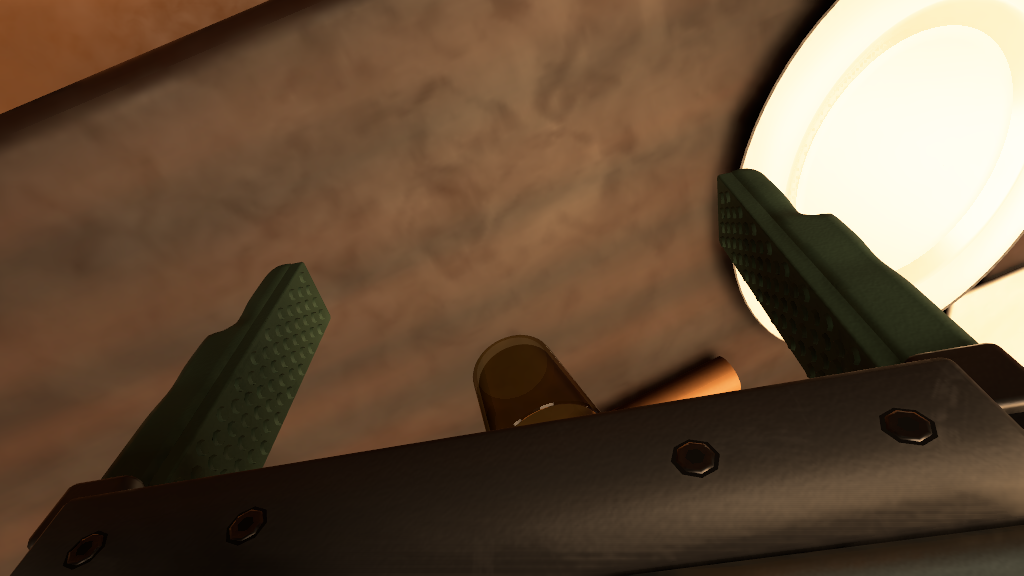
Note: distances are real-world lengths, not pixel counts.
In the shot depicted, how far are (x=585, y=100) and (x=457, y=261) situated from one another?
103mm

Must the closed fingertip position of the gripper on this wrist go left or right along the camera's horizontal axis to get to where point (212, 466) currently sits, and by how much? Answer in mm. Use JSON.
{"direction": "left", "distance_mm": 54}

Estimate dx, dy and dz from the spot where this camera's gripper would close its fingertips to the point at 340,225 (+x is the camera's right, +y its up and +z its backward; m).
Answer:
(-0.081, 0.020, -0.114)

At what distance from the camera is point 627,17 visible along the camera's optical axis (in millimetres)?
262

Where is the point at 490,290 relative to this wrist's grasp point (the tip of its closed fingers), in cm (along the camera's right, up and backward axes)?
(-1.1, -1.1, -15.5)

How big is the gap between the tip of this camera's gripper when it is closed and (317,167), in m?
0.139

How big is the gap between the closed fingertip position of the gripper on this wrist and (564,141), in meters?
0.145

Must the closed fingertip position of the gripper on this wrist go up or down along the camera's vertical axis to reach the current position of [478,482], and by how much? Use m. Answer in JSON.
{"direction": "down", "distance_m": 0.031}

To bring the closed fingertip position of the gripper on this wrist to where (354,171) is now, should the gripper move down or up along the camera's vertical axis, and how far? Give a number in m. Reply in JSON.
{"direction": "up", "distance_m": 0.044}

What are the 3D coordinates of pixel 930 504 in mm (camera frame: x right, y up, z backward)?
(36, -19, -49)

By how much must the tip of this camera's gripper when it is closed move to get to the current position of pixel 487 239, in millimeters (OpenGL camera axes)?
(-12, 15, -140)

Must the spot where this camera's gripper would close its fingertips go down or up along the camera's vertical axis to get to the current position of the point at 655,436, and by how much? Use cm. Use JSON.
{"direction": "down", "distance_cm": 2.6}

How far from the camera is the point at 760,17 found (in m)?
0.281

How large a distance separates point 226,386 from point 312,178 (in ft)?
0.528

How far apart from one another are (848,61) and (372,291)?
27.5cm

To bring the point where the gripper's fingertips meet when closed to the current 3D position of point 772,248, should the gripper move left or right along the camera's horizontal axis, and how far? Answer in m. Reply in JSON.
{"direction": "right", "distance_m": 0.053}

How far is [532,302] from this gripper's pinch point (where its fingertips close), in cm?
16.8

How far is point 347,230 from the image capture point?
0.882 ft

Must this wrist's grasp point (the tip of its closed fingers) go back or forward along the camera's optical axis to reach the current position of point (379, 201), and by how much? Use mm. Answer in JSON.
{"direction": "forward", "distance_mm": 115}

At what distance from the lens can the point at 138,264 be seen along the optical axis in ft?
0.815
